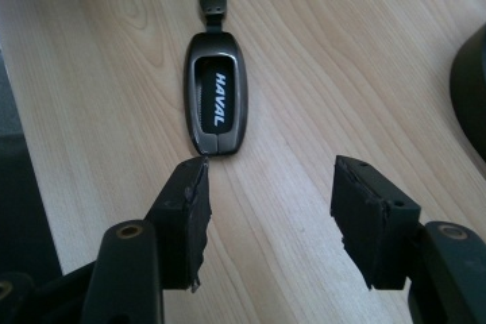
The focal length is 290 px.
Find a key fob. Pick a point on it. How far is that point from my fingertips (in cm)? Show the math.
Where the fingertips would meet: at (269, 178), depth ≈ 11.2 cm
Key fob: at (216, 74), depth ≈ 19.4 cm
Forward = object depth − fingertip depth = 19.4 − 11.2 = 8.2 cm
Right of the fingertips ≈ -2.9 cm
Down from the fingertips ≈ -6.4 cm
Straight-line distance = √(forward² + right² + down²) = √(8.2² + (-2.9)² + (-6.4)²) = 10.8 cm
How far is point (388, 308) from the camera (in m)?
0.164
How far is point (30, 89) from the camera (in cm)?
20.1
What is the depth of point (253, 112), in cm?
20.0
